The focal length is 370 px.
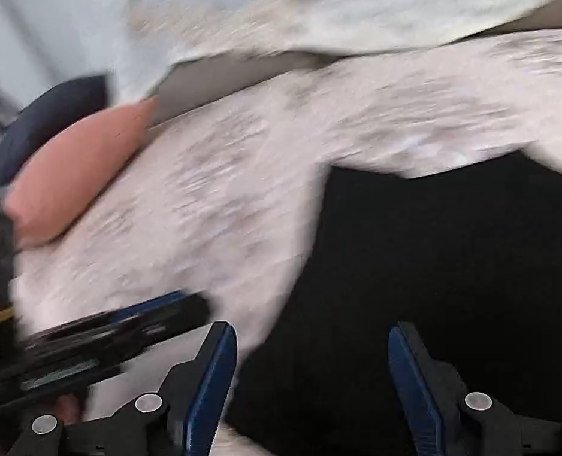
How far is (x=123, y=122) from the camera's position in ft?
2.335

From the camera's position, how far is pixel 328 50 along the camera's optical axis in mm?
592

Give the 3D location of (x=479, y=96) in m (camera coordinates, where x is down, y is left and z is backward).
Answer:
(-0.137, -0.198, -0.319)

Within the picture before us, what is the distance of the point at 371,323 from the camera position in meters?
0.204

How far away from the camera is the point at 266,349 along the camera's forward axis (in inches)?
9.10

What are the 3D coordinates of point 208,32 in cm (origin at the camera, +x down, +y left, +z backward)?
(-39.6, 15.2, -66.6)

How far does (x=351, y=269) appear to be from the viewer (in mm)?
242

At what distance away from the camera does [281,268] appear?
0.925 feet

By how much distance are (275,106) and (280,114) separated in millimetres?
37

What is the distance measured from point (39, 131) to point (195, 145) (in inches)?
17.40

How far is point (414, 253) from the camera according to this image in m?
0.222

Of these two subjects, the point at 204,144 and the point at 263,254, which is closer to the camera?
the point at 263,254

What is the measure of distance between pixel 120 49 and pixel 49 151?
0.379 meters

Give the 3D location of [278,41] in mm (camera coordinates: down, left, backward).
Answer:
(-345, 9, -621)

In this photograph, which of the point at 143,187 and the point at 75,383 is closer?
the point at 75,383

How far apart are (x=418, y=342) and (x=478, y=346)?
0.282ft

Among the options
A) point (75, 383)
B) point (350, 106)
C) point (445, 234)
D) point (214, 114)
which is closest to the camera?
point (75, 383)

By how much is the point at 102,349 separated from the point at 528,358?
0.631ft

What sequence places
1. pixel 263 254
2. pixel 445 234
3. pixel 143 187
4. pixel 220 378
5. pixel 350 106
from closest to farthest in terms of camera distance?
pixel 220 378
pixel 445 234
pixel 263 254
pixel 350 106
pixel 143 187

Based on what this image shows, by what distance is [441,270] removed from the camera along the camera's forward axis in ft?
0.661

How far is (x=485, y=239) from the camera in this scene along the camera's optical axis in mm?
198

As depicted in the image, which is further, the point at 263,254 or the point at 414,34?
the point at 414,34

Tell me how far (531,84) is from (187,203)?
0.437 metres
